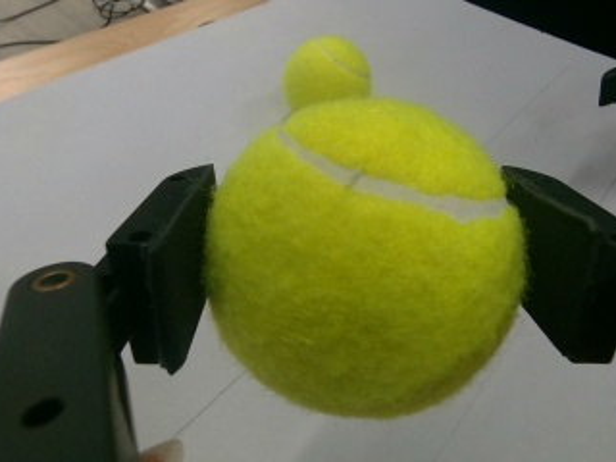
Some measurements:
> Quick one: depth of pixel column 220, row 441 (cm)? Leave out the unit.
18.5
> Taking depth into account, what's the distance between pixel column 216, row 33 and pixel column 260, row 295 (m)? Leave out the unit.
0.422
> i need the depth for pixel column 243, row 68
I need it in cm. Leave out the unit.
38.3
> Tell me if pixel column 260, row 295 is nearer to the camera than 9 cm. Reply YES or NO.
YES
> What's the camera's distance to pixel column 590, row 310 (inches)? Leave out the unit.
2.9
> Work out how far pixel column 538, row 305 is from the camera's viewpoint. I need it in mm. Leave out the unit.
87
